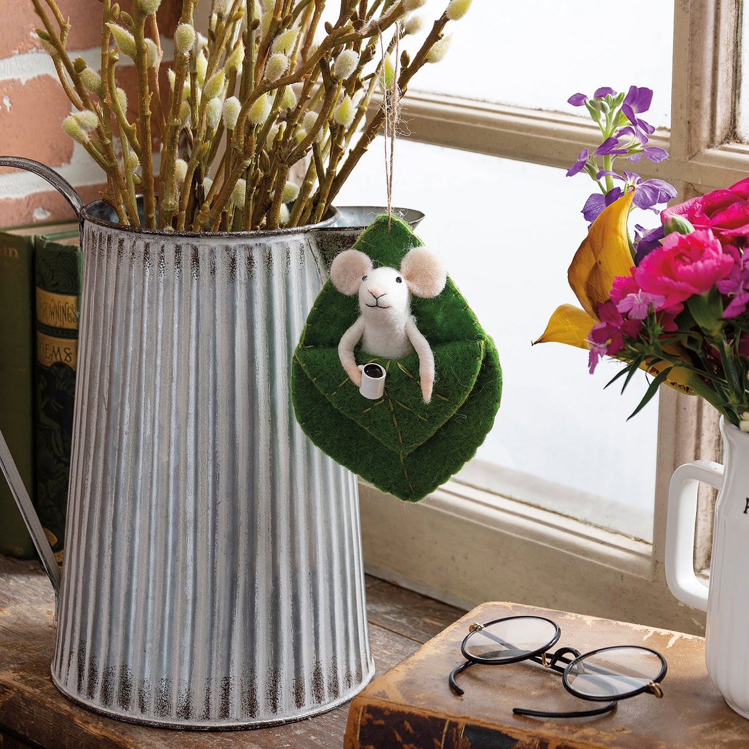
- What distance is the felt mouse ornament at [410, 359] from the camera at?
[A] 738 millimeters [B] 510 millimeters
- [A] 738 millimeters
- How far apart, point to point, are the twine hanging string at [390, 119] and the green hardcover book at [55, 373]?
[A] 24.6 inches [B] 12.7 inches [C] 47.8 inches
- [B] 12.7 inches
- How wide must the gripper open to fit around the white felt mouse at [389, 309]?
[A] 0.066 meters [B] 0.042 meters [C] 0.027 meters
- [B] 0.042 meters
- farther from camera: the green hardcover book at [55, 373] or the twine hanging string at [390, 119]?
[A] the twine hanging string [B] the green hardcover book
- [B] the green hardcover book
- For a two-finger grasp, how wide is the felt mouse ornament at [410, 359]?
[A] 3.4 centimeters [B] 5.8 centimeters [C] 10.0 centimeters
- [C] 10.0 centimeters
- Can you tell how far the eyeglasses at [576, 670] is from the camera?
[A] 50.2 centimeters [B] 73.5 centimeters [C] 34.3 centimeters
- [B] 73.5 centimeters
